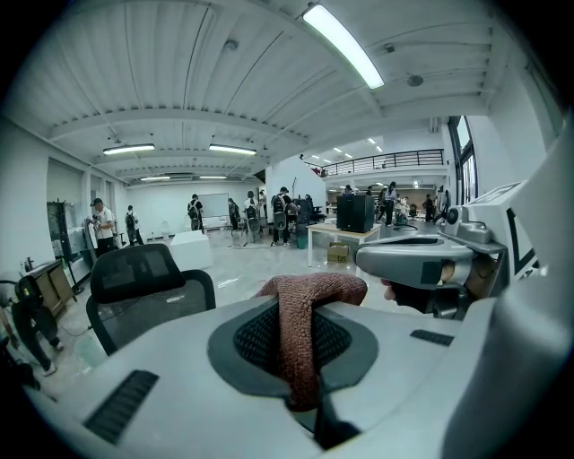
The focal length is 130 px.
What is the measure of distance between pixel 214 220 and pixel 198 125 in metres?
4.253

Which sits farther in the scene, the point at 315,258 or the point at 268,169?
the point at 268,169

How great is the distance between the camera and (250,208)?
12.290 ft

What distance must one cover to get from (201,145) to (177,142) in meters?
0.666

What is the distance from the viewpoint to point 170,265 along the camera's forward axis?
360 mm

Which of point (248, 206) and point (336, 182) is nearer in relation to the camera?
point (248, 206)

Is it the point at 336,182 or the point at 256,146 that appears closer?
the point at 256,146

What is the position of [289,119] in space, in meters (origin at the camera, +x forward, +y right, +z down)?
(2.406, 0.046, -2.292)

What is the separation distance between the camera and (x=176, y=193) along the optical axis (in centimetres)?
447.0

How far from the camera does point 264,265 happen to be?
255.5cm

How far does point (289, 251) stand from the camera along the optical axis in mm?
3279

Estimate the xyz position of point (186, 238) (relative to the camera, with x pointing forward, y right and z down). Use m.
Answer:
(2.609, -2.237, 0.211)

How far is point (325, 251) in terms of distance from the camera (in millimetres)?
3180

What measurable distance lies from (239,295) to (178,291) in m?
1.462

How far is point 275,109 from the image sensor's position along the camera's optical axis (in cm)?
205.2

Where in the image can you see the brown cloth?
(317,290)

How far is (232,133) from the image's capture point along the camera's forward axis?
273.9 cm

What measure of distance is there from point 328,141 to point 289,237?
9.438ft
